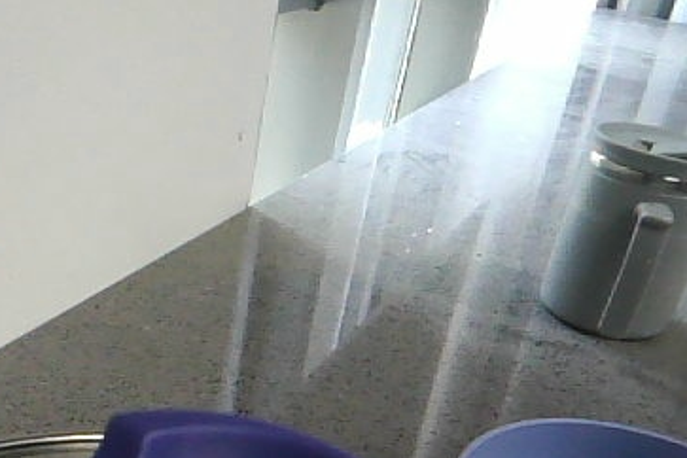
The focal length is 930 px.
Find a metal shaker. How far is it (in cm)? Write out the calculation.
Position in the image: (653, 180)
Endpoints: (598, 333), (668, 131)
Apparent span = √((668 − 598)² + (333 − 131)²) = 214 px
Physical span ≈ 13.6 cm
Depth = focal length × physical span ÷ apparent span = 930 × 13.6 ÷ 214 = 59.1 cm
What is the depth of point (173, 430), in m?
0.122
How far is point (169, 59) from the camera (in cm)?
55.7
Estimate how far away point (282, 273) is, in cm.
63.8
